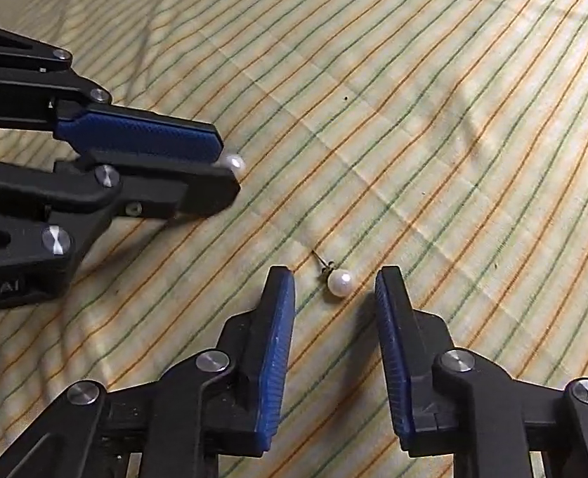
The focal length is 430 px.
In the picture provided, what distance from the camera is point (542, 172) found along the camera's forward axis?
133 mm

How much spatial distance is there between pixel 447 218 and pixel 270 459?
9.4cm

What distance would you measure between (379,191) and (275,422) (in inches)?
3.42

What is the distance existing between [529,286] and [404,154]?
0.062m

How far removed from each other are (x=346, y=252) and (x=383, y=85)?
0.222ft

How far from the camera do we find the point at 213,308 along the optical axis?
0.137 meters

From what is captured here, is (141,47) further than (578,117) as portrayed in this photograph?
Yes

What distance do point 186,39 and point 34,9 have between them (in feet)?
0.456

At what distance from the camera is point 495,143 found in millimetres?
139

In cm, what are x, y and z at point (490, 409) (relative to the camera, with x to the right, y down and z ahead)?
(3.3, 3.1, 6.5)

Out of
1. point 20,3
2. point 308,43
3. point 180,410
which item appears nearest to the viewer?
point 180,410

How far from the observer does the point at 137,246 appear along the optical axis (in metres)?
0.150

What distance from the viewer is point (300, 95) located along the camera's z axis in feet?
0.521

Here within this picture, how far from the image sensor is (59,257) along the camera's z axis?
0.292ft

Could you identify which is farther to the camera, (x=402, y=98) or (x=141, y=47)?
(x=141, y=47)

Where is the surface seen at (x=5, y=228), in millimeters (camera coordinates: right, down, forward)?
(-66, 0, 83)

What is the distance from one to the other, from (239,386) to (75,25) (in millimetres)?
218

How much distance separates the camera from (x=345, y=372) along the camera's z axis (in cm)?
12.4

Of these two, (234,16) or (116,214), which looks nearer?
(116,214)

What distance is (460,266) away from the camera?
0.128 m

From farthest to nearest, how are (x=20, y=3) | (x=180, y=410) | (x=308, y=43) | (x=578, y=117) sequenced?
(x=20, y=3) → (x=308, y=43) → (x=578, y=117) → (x=180, y=410)

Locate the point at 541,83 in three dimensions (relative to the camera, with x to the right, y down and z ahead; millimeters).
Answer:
(100, -60, 145)

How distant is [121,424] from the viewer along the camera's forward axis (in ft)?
0.231
